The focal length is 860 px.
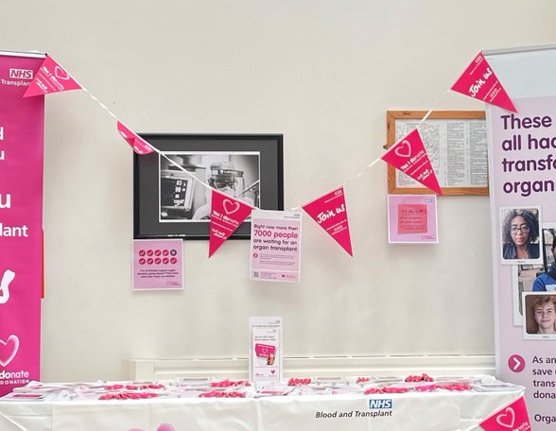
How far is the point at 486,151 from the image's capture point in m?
3.66

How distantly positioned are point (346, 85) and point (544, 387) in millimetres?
1445

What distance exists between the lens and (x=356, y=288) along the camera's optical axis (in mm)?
3596

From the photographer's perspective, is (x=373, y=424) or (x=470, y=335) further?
(x=470, y=335)

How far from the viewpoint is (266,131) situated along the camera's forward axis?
3.60 m

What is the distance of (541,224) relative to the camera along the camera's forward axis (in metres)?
3.45

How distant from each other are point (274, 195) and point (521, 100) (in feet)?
3.41

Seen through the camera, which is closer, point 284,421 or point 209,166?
point 284,421

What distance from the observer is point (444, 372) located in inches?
135

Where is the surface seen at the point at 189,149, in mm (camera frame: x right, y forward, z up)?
(-363, 3536, 268)

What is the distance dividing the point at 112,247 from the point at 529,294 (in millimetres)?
1663

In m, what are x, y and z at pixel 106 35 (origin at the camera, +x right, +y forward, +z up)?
(-0.71, 3.55, 0.74)

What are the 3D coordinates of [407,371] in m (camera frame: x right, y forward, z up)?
(0.51, 3.44, -0.62)

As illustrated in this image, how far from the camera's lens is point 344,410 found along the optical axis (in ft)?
9.38

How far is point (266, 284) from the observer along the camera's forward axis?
140 inches

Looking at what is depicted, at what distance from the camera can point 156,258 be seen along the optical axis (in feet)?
11.4

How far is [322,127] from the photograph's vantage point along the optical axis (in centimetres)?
363

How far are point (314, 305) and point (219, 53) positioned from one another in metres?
1.11

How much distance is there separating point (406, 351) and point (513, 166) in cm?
86

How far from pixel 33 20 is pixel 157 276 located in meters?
1.17
